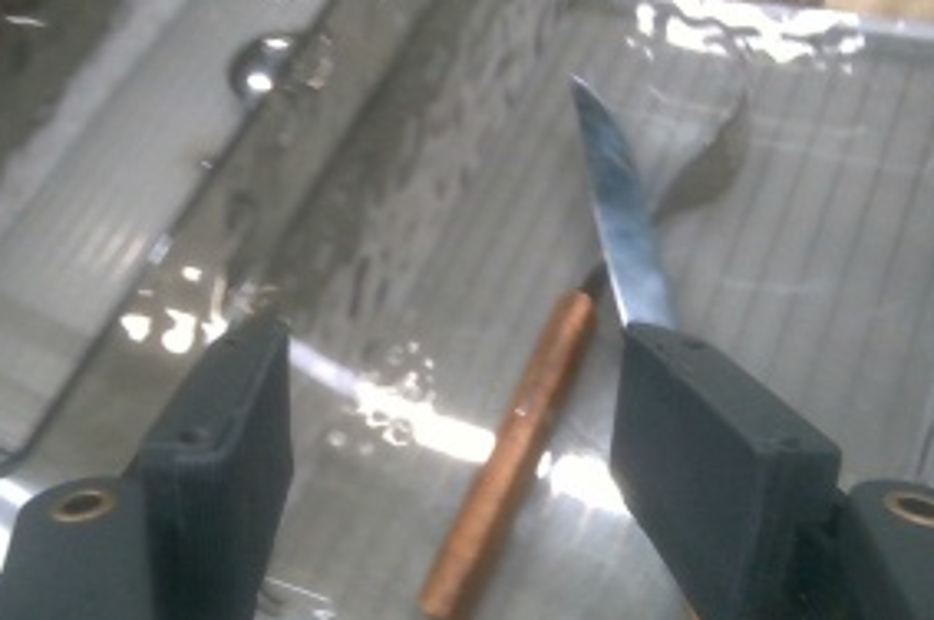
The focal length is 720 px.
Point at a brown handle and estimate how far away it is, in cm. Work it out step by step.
Pixel: (480, 532)
Edges: (438, 617), (588, 297)
Size in the image = √((588 - 438)² + (617 - 297)²) = 353 px
Actual size ≈ 10.1 cm
Distance = focal length · actual size / size in the image = 720 · 10.1 / 353 = 20.6 cm
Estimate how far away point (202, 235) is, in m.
0.186
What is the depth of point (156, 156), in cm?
30.2
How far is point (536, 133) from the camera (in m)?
0.259
